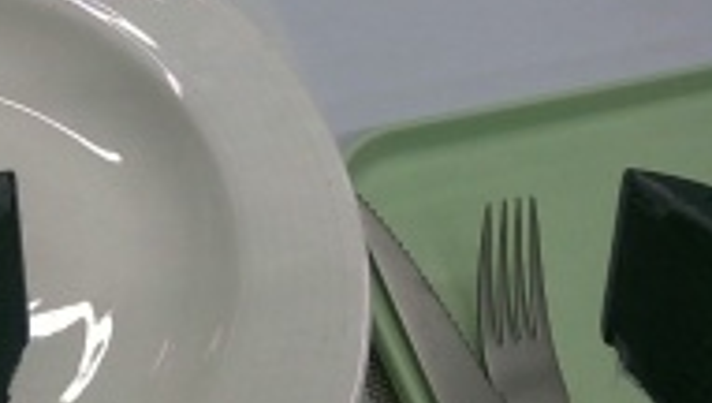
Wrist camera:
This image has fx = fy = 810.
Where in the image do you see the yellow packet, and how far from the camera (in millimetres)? There isn't a yellow packet in this view.
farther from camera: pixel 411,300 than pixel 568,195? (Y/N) N
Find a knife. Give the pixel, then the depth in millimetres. 452,393, 222 mm
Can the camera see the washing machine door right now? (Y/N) N
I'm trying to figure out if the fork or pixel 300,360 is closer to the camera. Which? pixel 300,360
